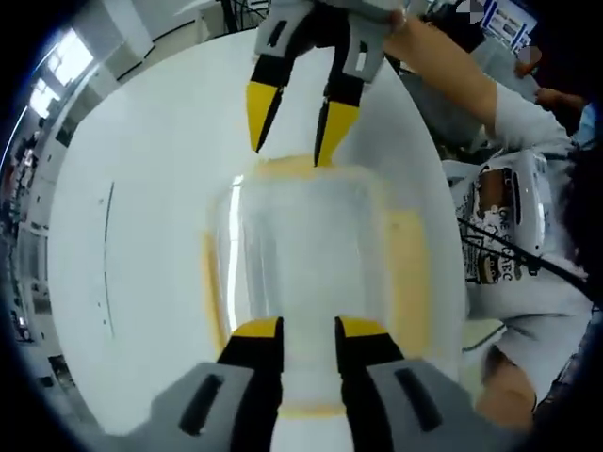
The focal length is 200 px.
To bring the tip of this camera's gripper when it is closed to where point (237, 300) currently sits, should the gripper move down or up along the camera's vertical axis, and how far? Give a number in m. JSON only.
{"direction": "down", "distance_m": 0.034}

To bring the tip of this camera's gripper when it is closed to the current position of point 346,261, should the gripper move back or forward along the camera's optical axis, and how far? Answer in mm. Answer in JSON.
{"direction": "forward", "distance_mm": 85}

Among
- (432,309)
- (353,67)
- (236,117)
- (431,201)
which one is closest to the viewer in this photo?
(353,67)

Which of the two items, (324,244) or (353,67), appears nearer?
(353,67)

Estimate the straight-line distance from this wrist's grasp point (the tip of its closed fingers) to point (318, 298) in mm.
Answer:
84

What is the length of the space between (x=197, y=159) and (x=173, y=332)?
0.241 metres

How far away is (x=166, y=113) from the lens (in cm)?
26.5

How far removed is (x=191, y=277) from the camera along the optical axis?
0.207 metres

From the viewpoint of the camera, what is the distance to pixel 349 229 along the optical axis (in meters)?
0.217

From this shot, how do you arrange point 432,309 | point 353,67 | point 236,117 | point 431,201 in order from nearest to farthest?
1. point 353,67
2. point 432,309
3. point 431,201
4. point 236,117

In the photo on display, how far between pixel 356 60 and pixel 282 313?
23.8cm

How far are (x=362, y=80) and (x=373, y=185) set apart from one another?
13.8 centimetres

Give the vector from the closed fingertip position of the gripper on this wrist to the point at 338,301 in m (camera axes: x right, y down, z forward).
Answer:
(0.037, 0.032, 0.076)

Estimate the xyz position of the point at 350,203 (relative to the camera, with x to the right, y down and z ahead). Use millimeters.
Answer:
(51, -24, 222)

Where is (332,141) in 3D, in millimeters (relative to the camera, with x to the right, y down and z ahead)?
(17, -56, 124)

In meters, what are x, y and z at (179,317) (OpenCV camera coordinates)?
(-0.162, 0.118, 0.196)

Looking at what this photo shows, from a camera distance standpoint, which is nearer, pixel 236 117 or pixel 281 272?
pixel 281 272

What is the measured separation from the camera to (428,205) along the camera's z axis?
221 mm

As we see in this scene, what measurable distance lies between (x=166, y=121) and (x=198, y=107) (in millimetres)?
71

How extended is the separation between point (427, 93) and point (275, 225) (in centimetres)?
83.1

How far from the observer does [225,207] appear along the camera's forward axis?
0.224 meters

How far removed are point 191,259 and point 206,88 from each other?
0.307 metres

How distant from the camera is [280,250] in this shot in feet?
0.699

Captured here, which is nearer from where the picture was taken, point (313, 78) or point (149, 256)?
point (149, 256)

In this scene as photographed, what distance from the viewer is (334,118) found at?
0.381 feet

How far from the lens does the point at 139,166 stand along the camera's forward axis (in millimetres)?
242

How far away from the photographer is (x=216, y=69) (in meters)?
0.288
